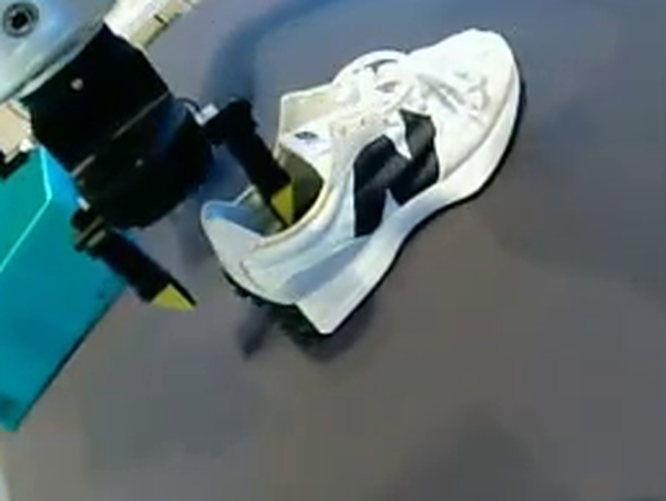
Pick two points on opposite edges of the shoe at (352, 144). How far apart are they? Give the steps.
Actual size ≈ 12.8 cm
Edges: (303, 93), (425, 219)
Size in the image = √((425 - 303)² + (219 - 93)²) = 175 px
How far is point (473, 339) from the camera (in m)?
0.343
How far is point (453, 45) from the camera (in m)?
0.366
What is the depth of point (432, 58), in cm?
35.6
